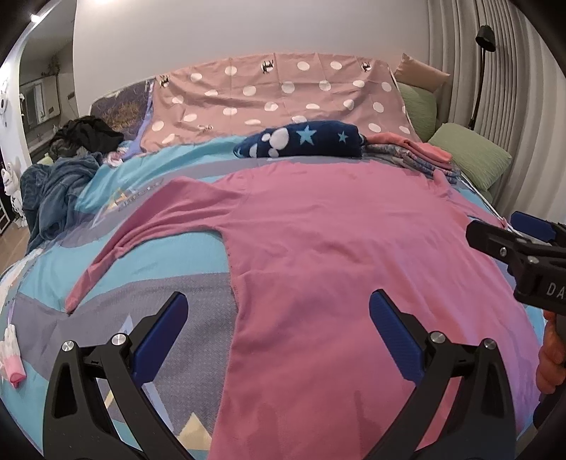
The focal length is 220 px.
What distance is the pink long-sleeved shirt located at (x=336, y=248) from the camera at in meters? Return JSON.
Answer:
{"estimate_m": 0.237}
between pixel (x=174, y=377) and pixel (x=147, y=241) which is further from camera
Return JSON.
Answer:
{"estimate": "pixel (x=147, y=241)"}
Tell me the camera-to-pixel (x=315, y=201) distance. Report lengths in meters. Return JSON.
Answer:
{"estimate_m": 0.314}
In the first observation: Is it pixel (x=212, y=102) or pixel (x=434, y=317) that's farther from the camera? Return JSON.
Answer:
{"estimate": "pixel (x=212, y=102)"}
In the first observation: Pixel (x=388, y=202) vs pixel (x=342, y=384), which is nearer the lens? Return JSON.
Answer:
{"estimate": "pixel (x=342, y=384)"}
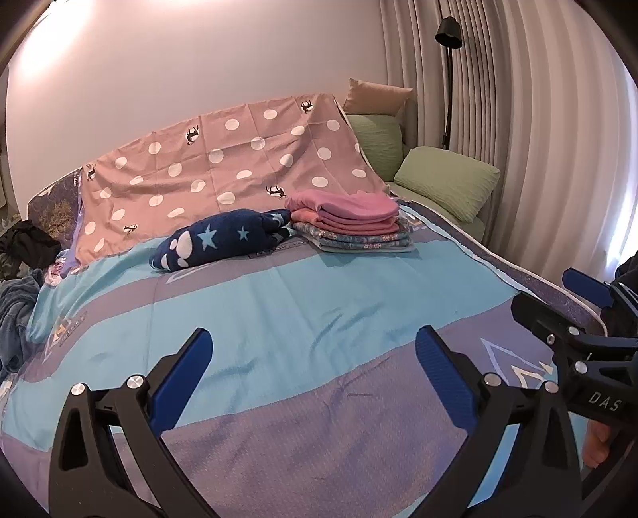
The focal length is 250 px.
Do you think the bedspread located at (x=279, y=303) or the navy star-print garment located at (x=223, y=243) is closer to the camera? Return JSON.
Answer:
{"estimate": "bedspread"}
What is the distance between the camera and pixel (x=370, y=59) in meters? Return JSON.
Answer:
{"estimate_m": 1.166}
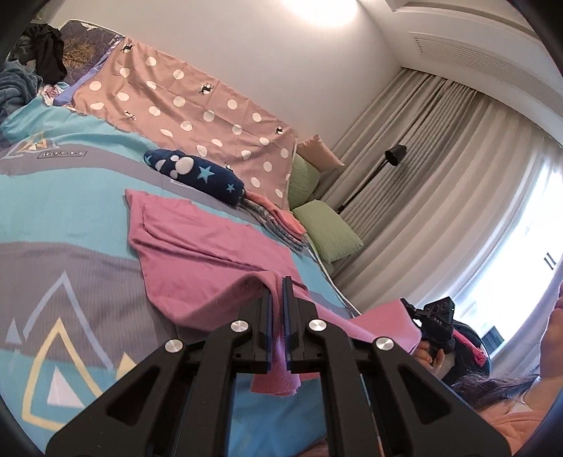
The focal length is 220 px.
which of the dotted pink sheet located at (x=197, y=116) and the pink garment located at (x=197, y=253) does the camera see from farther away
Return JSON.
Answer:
{"estimate": "dotted pink sheet"}
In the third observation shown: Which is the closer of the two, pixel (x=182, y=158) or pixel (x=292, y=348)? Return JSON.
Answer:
{"estimate": "pixel (x=292, y=348)"}
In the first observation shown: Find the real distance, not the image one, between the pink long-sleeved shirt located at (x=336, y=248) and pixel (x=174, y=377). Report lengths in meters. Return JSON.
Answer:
{"estimate_m": 0.207}
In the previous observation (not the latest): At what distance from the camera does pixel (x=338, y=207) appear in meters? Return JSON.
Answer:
{"estimate_m": 0.450}
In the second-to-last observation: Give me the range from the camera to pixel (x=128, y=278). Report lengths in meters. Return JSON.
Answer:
{"estimate_m": 0.530}
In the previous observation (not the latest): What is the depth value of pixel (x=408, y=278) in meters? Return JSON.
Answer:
{"estimate_m": 0.412}
